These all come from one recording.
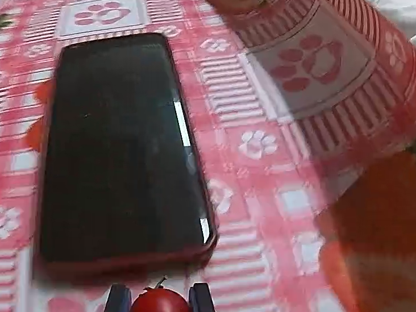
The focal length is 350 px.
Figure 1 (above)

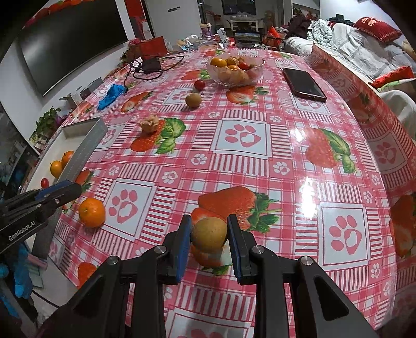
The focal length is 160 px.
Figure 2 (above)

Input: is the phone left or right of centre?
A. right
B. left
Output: A
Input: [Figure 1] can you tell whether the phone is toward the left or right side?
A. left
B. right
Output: A
